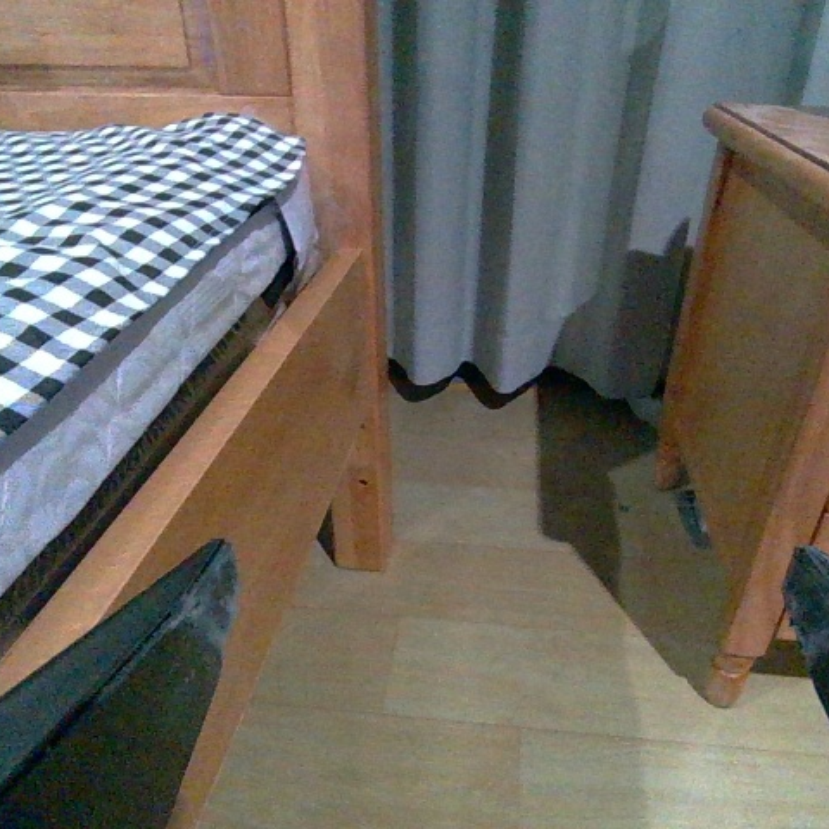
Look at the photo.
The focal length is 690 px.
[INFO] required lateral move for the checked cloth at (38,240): left
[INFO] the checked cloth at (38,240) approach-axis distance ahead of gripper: 8.9 in
